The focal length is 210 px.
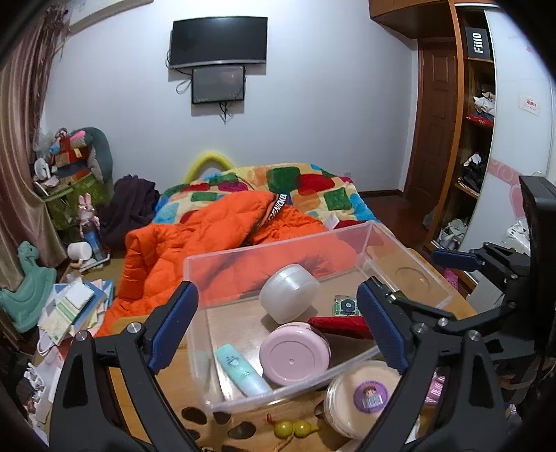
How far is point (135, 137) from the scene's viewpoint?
1.301 metres

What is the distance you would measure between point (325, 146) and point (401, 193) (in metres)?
1.260

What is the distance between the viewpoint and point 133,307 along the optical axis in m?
0.353

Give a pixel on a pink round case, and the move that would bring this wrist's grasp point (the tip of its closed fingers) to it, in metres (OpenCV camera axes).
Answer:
(294, 353), offset (0.014, 0.071, 0.021)

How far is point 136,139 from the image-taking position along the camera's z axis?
1.310 metres

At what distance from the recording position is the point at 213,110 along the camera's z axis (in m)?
1.422

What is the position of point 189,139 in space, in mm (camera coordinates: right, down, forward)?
(-689, -660, 1476)

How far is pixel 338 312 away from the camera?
0.755ft

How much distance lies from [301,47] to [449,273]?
2059 mm

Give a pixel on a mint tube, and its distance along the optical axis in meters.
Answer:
(242, 369), 0.166 meters

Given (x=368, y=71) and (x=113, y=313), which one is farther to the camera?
(x=368, y=71)

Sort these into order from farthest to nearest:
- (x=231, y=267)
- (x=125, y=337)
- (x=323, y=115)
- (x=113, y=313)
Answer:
1. (x=323, y=115)
2. (x=113, y=313)
3. (x=231, y=267)
4. (x=125, y=337)

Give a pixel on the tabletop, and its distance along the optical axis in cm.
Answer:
(174, 393), 14.5 cm

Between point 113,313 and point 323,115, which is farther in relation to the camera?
point 323,115

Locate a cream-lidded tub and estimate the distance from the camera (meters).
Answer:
[365,398], 0.107 meters

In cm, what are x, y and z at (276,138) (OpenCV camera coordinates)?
(-1.1, -71.7, 168.5)

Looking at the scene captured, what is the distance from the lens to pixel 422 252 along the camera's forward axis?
1.400 metres

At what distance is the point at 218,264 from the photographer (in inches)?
9.03

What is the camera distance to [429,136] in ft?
5.537

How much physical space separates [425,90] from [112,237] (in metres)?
2.840

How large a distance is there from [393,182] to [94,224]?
2.823m

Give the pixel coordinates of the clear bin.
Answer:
(278, 249)

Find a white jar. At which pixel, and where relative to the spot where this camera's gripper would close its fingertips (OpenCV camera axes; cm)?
(289, 293), offset (1.1, 3.0, 6.2)
